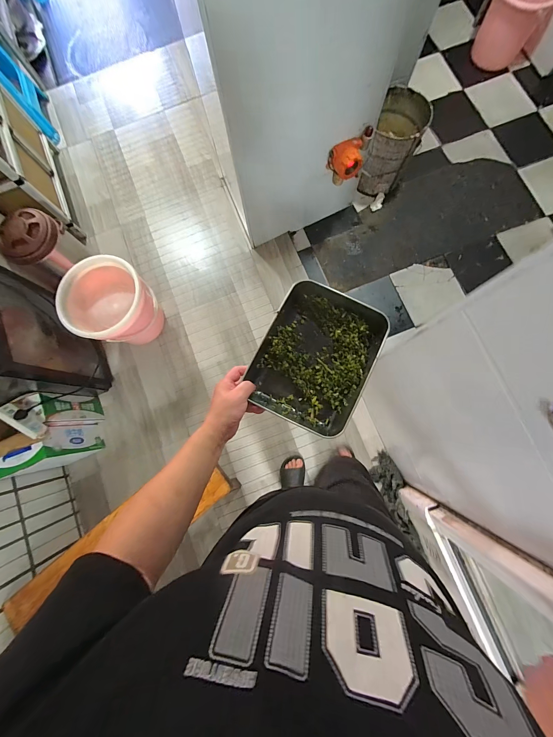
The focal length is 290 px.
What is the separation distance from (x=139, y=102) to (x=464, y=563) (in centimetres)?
265.5

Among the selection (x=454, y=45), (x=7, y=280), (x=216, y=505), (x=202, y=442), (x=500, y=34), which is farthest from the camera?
(x=454, y=45)

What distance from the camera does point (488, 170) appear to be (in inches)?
27.53

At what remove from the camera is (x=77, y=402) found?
121.4 centimetres

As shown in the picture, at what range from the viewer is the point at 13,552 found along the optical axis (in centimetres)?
96.3

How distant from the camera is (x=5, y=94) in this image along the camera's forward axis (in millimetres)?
1357

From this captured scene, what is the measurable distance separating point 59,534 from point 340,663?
1516 mm

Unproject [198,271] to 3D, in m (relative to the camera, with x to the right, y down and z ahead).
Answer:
(-0.401, -0.501, 1.478)

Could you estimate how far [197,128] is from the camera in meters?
1.54

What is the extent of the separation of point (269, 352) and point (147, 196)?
1547 millimetres

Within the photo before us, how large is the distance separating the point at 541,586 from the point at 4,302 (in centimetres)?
164.7

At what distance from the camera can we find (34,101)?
158.2cm

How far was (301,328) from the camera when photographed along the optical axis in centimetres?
54.0

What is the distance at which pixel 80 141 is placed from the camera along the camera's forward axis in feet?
5.35

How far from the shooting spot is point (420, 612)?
236 millimetres

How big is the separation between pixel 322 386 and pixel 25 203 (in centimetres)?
155.5

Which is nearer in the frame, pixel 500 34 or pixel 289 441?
pixel 289 441

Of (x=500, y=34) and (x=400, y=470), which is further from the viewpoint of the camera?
(x=500, y=34)

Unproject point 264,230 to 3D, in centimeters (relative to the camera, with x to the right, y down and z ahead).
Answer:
(-4.5, -51.8, 106.9)

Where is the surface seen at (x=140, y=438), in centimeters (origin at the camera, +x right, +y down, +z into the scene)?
(-62.5, 32.4, 132.0)

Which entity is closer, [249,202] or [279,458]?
[249,202]

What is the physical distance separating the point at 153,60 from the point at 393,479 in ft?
8.70

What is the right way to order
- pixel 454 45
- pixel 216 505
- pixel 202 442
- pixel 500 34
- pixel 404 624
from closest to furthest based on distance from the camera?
pixel 404 624 < pixel 202 442 < pixel 216 505 < pixel 500 34 < pixel 454 45
